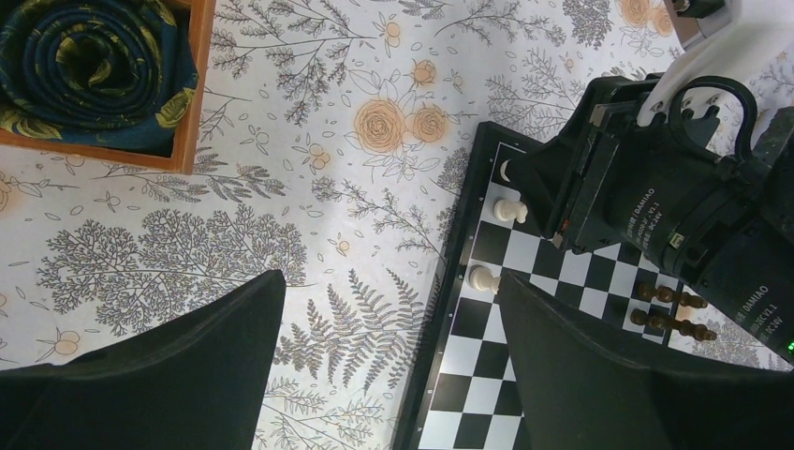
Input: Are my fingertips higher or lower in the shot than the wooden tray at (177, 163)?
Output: Lower.
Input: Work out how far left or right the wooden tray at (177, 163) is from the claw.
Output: Left 0.115 meters.
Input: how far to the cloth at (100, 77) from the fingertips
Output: 0.187 meters.
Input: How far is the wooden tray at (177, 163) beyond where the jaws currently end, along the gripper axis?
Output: 0.080 meters.
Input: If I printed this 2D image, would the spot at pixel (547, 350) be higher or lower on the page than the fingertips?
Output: Lower.
